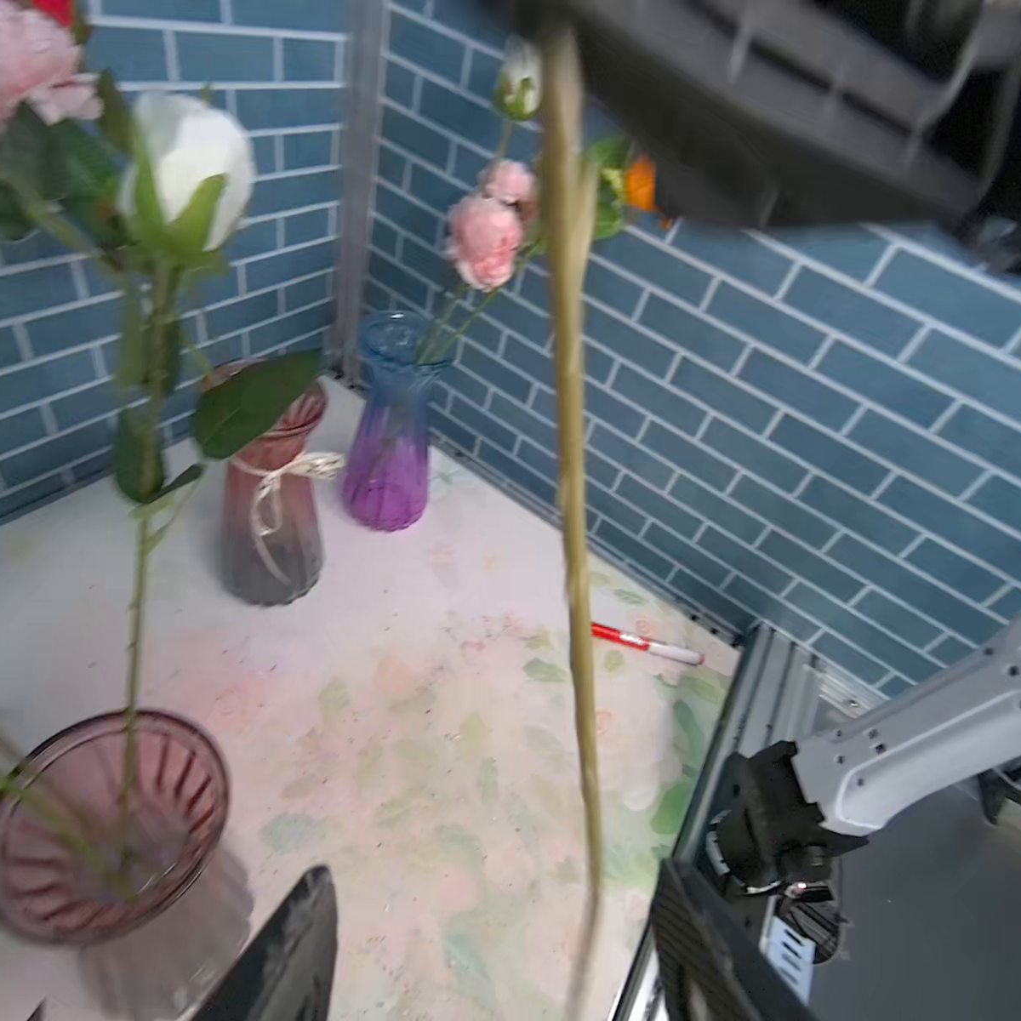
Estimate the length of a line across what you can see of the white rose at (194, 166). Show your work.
True size ≈ 4.2 cm
Edge pixels: (154, 178), (251, 150)
Size in the image = sqrt((251 - 154)^2 + (178 - 150)^2) = 101 px
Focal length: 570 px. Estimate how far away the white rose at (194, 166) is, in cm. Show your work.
Depth = focal length * true size / size in the image = 570 * 4.2 / 101 = 23.7 cm
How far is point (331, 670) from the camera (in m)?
0.572
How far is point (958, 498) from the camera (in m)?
0.584
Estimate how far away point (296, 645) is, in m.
0.581
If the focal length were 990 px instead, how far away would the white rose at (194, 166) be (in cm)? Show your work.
Depth = focal length * true size / size in the image = 990 * 4.2 / 101 = 41.2 cm
